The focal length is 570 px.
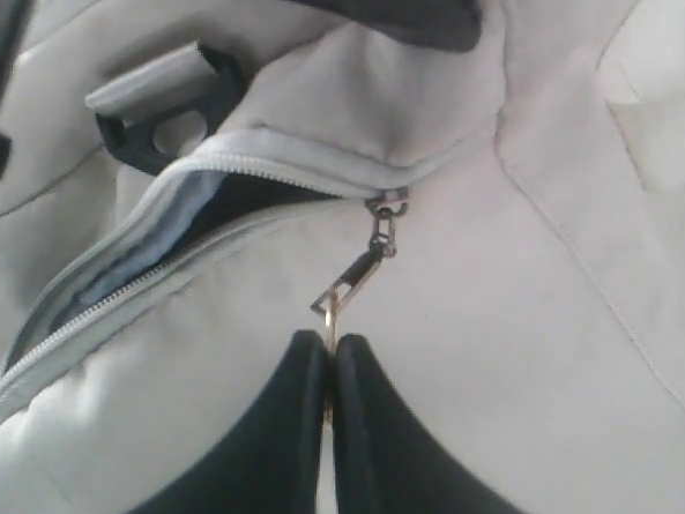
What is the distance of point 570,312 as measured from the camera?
0.711 ft

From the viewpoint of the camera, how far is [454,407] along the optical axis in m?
0.226

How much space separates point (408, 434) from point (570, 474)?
172 millimetres

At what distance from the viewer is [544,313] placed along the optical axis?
0.217 meters

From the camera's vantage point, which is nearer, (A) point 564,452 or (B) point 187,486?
(B) point 187,486

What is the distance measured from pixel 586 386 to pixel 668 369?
28mm

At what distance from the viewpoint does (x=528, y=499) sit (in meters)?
0.230

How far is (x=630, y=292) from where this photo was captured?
0.698 feet

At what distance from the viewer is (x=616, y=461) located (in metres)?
0.219

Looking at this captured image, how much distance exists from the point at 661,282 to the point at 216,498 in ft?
0.639

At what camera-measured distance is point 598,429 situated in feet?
0.721

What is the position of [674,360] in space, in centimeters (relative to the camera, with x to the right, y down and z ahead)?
(11.7, 3.7, 20.9)

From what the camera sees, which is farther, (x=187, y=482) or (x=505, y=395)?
(x=505, y=395)

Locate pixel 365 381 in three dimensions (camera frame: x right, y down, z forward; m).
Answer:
(0.004, 0.021, 0.096)

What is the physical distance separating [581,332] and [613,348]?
0.012 metres

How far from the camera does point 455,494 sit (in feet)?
0.222

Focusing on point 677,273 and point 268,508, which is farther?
point 677,273

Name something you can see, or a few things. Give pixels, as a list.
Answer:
- slider [389, 209]
- black strap ring [165, 116]
